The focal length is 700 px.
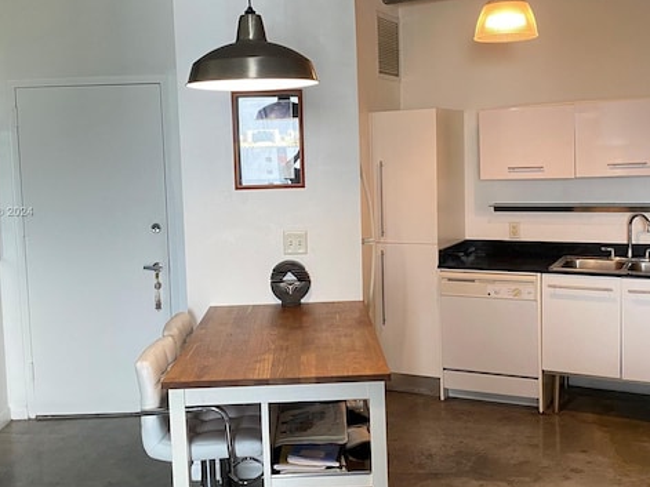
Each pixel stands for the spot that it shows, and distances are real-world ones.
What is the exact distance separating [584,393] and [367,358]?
2.78m

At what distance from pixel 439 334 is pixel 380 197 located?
98 cm

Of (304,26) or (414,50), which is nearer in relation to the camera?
(304,26)

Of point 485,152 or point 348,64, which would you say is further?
point 485,152

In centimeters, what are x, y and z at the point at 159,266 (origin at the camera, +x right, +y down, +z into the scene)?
(-104, 15, 437)

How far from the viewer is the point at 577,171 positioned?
4440 mm

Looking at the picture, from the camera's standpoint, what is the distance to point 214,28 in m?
3.36

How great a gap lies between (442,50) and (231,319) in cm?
282

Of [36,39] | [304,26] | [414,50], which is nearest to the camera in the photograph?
[304,26]

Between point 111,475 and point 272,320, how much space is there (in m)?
1.35

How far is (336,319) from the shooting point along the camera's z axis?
313 centimetres

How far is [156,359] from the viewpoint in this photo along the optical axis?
105 inches

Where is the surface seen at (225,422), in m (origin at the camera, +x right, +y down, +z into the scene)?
(-0.37, 0.66, 2.58)

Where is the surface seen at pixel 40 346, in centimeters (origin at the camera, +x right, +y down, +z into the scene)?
(-182, 66, 444)

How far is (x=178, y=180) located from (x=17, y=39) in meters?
1.32

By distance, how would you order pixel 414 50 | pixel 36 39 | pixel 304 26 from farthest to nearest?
pixel 414 50 > pixel 36 39 > pixel 304 26

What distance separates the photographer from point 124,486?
3.55 m

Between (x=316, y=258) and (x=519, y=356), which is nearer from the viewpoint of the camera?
(x=316, y=258)

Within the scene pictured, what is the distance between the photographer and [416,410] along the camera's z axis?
14.9 ft

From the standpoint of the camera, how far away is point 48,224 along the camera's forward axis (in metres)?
4.36

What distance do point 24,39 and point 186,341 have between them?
2.47m

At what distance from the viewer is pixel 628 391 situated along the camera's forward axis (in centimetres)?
473

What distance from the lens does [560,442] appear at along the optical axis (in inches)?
157
